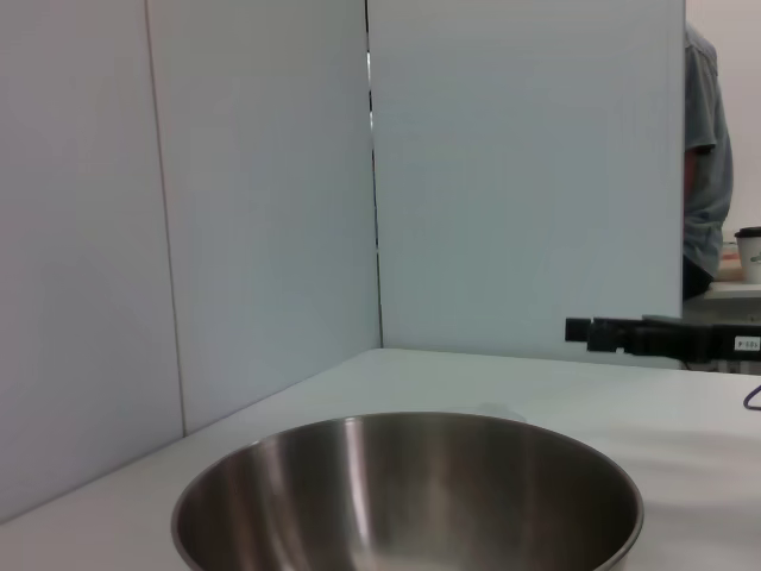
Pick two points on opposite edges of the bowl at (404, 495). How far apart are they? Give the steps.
Physical span ~ 21.3 cm
Edges: (183, 491), (637, 491)
Span in pixels = 637 - 183 = 454 px
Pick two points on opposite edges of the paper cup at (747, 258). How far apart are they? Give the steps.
Physical span ~ 12.3 cm
Edges: (747, 227), (747, 282)
Span in pixels = 282 - 227 = 55 px
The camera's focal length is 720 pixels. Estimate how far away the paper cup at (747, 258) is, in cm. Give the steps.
Depth = focal length * physical span / span in pixels = 720 * 12.3 / 55 = 161.0 cm
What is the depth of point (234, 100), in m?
0.77
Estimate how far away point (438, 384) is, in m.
0.84
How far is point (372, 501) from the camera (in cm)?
44.1
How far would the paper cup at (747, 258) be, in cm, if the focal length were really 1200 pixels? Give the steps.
Depth = focal length * physical span / span in pixels = 1200 * 12.3 / 55 = 268.4 cm
